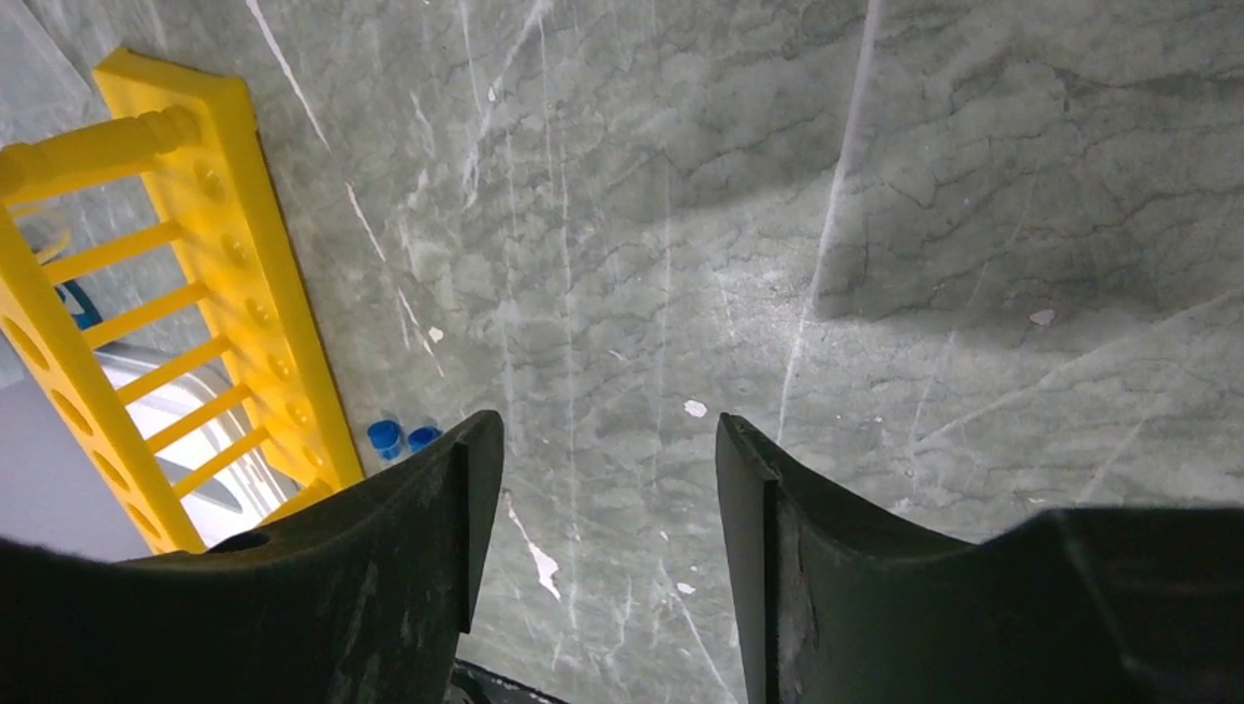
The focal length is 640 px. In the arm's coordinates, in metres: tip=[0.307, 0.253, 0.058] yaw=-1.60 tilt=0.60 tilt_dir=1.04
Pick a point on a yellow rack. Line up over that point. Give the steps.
Yellow rack: at (179, 140)
Going straight down, the gripper lands at: (701, 332)
Gap right in the image ≈ -0.198 m
Gap up in the image ≈ 0.033 m
Image right, in the arm's axes = (cos(yaw), sin(yaw)) = (cos(-1.60), sin(-1.60)) = (-0.029, -1.000)
Image up, in the arm's axes = (-sin(yaw), cos(yaw)) = (1.000, -0.029)
Move = gap right × image right + gap up × image up = -0.198 × (-0.029, -1.000) + 0.033 × (1.000, -0.029) = (0.039, 0.197) m
Target = tip + move = (0.307, 0.253) + (0.039, 0.197) = (0.346, 0.450) m
Distance to move = √(0.039² + 0.197²) = 0.201 m
Lined up before moving (within 0.02 m)? 0.201 ≥ 0.02, so no
